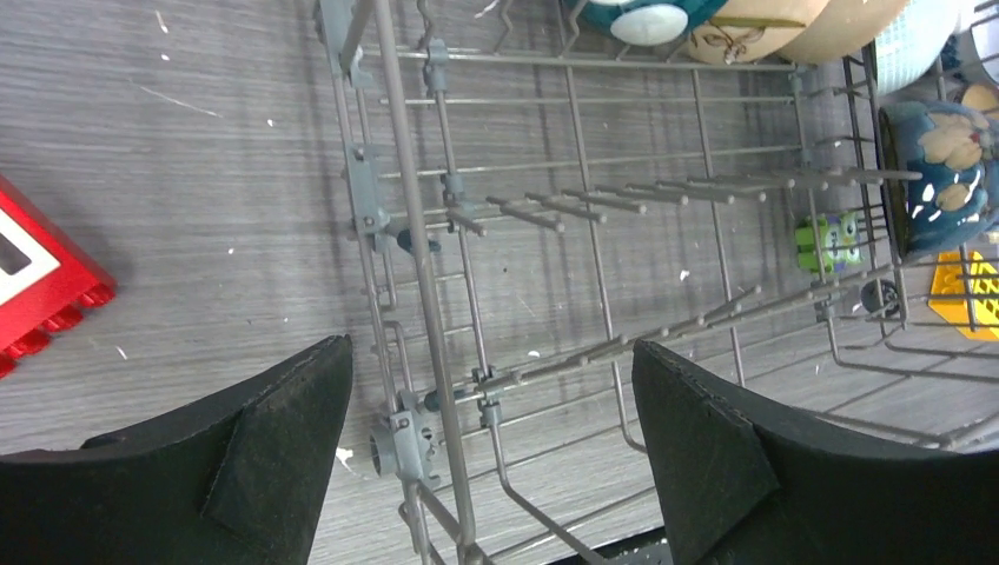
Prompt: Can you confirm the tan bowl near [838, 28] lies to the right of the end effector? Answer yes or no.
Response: Yes

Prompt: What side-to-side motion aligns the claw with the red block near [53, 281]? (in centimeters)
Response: Left 18.3 centimeters

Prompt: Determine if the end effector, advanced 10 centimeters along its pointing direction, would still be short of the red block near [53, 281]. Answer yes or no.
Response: No

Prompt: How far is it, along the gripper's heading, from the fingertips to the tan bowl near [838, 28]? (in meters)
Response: 0.270 meters

